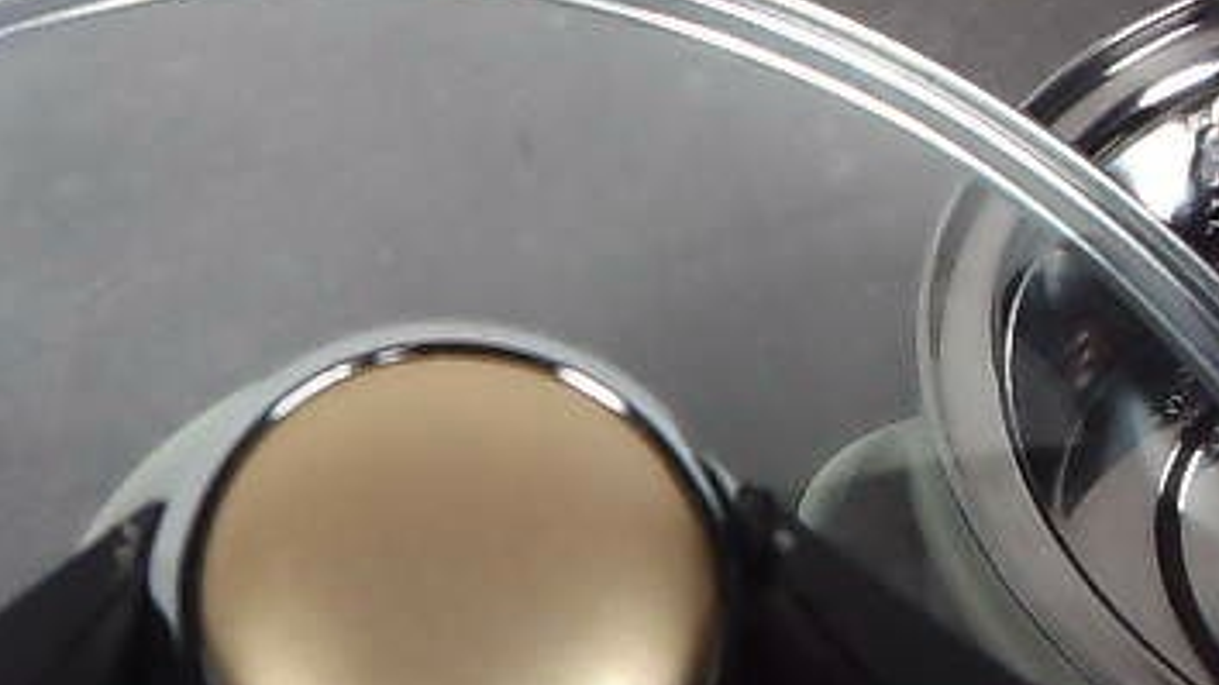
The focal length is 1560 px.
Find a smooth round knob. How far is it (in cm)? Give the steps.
Location: (463, 555)
Edges: (198, 605), (717, 605)
Size in pixels = 717 - 198 = 519 px
Actual size ≈ 3.5 cm
Distance = focal length · actual size / size in pixels = 1560 · 3.5 / 519 = 10.5 cm
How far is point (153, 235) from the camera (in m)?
0.61
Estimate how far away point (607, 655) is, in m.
0.10
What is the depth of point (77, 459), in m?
0.55
